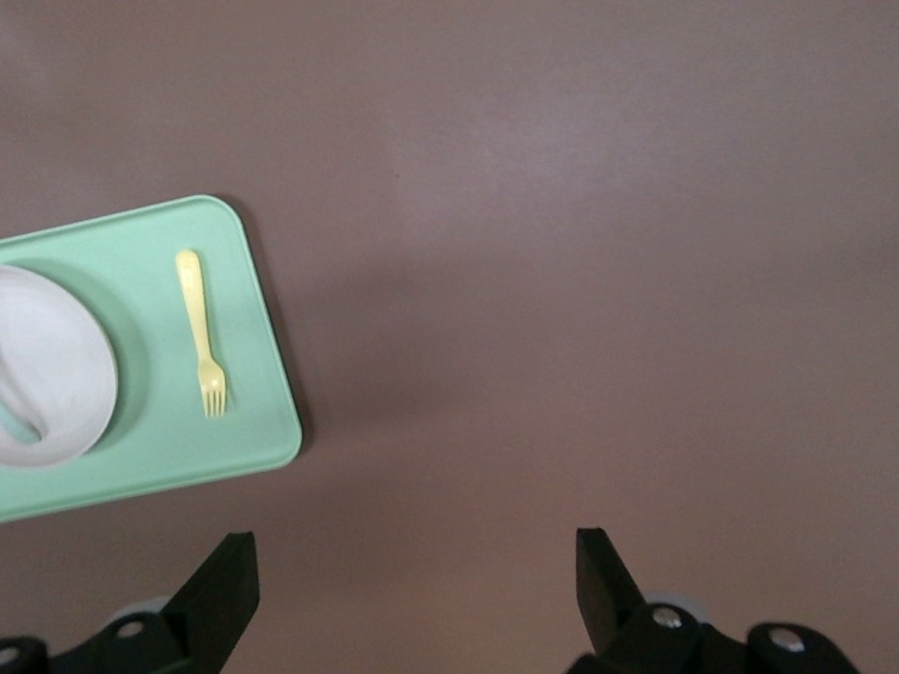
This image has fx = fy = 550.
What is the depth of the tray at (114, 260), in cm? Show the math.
Actual size ≈ 27.0 cm
Opposite edges: (99, 219), (154, 490)
Size in the image = √((154 − 99)² + (490 − 219)²) = 277 px
Distance from the camera = focal length × actual size / size in the image = 550 × 27.0 / 277 = 53.6 cm
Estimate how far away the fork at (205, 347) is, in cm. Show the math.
Actual size ≈ 16.0 cm
Opposite edges: (187, 251), (219, 416)
Size in the image = √((219 − 187)² + (416 − 251)²) = 168 px
Distance from the camera = focal length × actual size / size in the image = 550 × 16.0 / 168 = 52.4 cm
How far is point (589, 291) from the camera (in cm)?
50.2
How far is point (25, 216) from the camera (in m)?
0.492
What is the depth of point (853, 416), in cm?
52.6
